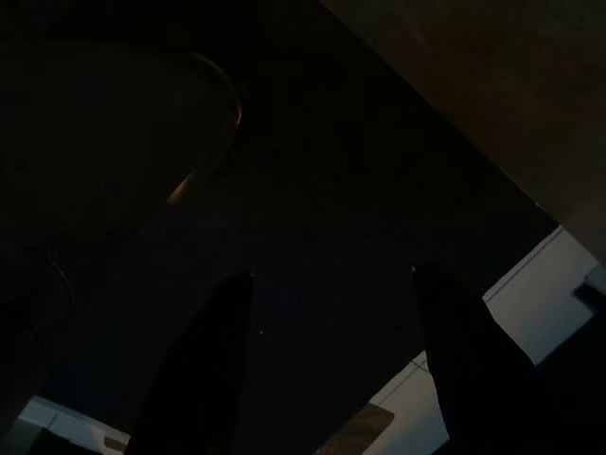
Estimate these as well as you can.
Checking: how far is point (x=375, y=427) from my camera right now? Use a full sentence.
From the lens, point (x=375, y=427) is about 946 millimeters away.
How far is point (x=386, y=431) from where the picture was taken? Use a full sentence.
Measured from the camera, point (x=386, y=431) is 957 millimeters away.
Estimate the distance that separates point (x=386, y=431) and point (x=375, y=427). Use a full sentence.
The segment joining point (x=386, y=431) and point (x=375, y=427) has a length of 37 millimeters.
